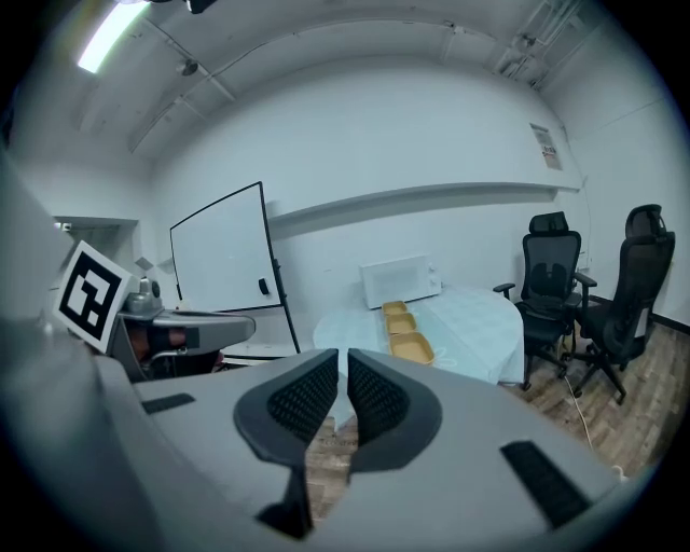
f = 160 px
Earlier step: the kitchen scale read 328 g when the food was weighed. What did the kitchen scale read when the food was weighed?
328 g
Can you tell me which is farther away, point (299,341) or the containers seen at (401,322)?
point (299,341)
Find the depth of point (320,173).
42.6 inches
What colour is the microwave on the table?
White
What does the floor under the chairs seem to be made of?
It seems to be made of wood or wood-look planks.
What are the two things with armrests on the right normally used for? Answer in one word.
Sitting
